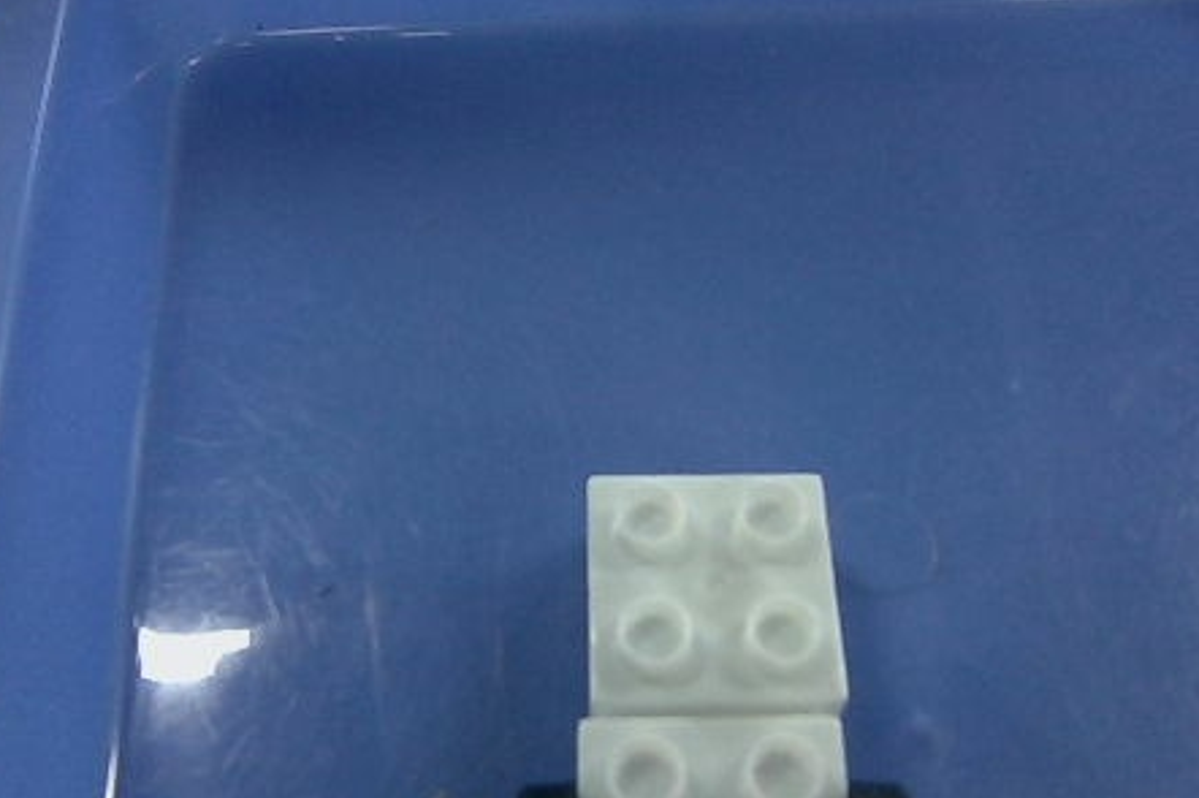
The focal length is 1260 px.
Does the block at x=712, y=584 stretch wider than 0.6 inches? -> Yes.
